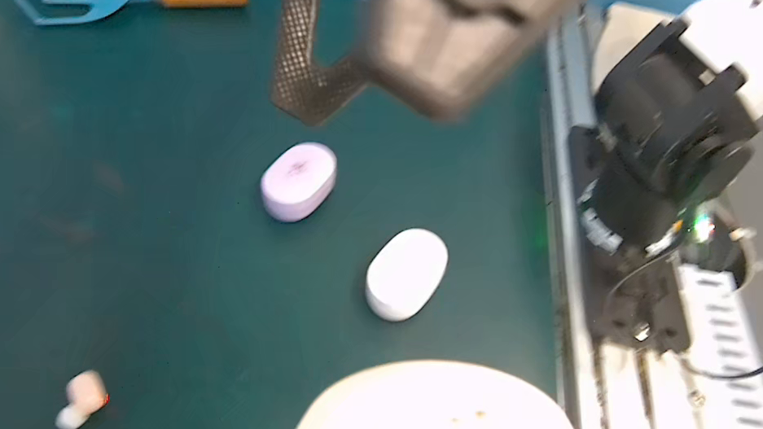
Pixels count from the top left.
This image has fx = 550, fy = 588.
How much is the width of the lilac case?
around 4.5 cm
